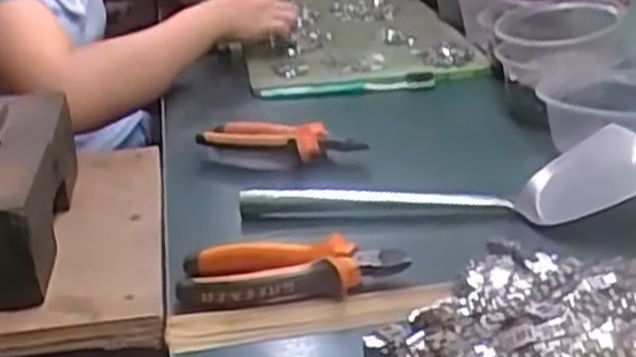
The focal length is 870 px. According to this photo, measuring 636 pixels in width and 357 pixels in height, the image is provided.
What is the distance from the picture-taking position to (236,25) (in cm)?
122.2

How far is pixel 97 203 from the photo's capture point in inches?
31.35

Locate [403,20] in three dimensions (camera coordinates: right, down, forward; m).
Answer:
(0.132, -0.244, 1.354)

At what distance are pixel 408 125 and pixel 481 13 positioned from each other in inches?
6.05

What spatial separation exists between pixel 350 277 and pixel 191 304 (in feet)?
0.35

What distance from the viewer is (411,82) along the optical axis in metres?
1.02

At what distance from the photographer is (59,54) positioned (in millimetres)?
1053

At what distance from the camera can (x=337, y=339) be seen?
1.770ft

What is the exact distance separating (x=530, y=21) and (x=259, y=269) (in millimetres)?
480

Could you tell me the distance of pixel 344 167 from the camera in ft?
2.66

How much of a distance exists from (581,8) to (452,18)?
39.2 cm

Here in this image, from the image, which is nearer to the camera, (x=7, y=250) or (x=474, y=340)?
(x=474, y=340)

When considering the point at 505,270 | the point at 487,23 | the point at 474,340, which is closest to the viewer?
the point at 474,340

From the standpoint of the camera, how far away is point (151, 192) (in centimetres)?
75.2

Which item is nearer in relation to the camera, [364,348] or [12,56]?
[364,348]

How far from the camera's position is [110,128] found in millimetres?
1153

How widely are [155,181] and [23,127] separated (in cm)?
12.3

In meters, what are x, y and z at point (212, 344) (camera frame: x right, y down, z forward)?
(-0.066, 0.105, 0.544)

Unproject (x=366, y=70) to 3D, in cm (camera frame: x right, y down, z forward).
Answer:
(5.6, -12.6, 102.4)

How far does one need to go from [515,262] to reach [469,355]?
0.13 metres

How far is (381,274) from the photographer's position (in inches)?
22.89

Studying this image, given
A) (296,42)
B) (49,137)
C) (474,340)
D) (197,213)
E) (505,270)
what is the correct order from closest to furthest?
(474,340), (505,270), (49,137), (197,213), (296,42)

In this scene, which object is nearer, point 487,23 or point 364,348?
point 364,348
